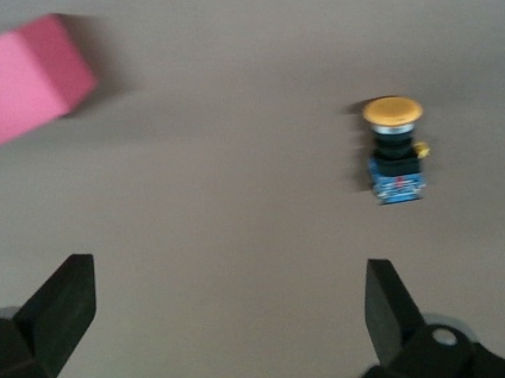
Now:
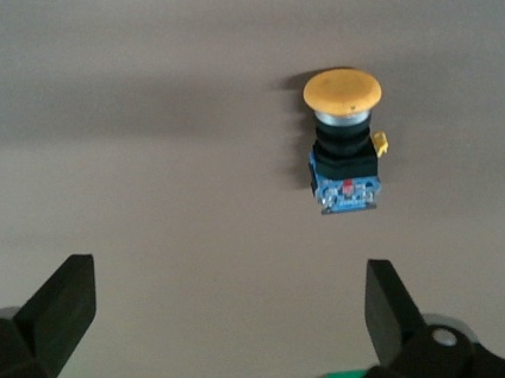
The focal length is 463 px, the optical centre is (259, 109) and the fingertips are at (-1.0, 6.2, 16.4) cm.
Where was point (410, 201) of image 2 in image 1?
[446, 198]
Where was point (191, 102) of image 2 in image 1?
[282, 125]
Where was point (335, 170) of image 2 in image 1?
[389, 169]
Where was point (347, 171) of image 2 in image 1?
[398, 169]
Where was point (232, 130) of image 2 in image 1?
[312, 145]
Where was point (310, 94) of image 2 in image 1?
[368, 113]
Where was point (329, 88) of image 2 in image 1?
[383, 109]
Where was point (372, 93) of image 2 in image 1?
[415, 110]
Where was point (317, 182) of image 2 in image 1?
[375, 180]
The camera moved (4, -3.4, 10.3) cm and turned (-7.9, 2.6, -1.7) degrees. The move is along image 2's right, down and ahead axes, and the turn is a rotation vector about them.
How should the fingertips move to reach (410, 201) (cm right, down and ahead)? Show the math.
In image 1: (446, 198)
Lens distortion: small
With the camera's turn undone = (446, 198) rotated by (7.9, -2.6, 1.7) degrees = (417, 137)
Parallax in y = 137 - 201 = -64 px
Pixels from centre = 137 - 109 = 28 px
Depth = (focal length * move down - pixels from centre * move ahead) / parallax = (463 * (-3.4) - 28 * 10.3) / (-64) = (-1574.2 - 288.4) / (-64) = -1862.6 / (-64) = 29.1 cm
Right of the camera = (x - centre x) * depth / focal length = (410 - 259) * 29.1 / 463 = 9.5 cm
Down from the camera = (y - centre y) * depth / focal length = (201 - 109) * 29.1 / 463 = 5.8 cm
From the fingertips = (right, down, depth) - fingertips = (9.5, 5.8, 29.1) - (-1.0, 6.2, 16.4) = (10.5, -0.4, 12.7) cm
Between the fingers? no
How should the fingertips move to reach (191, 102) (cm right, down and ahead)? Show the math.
In image 1: (282, 125)
Lens distortion: small
With the camera's turn undone = (282, 125) rotated by (7.9, -2.6, 1.7) degrees = (261, 61)
Parallax in x = 261 - 191 = 70 px
Pixels from centre = 261 - 259 = 2 px
Depth = (focal length * move right - pixels from centre * move ahead) / parallax = (463 * 4 - 2 * 10.3) / 70 = (1852 - 20.6) / 70 = 1831.4 / 70 = 26.2 cm
Right of the camera = (x - centre x) * depth / focal length = (191 - 259) * 26.2 / 463 = -3.8 cm
Down from the camera = (y - centre y) * depth / focal length = (102 - 109) * 26.2 / 463 = -0.4 cm
From the fingertips = (right, down, depth) - fingertips = (-3.8, -0.4, 26.2) - (-1.0, 6.2, 16.4) = (-2.8, -6.6, 9.8) cm
Between the fingers? no
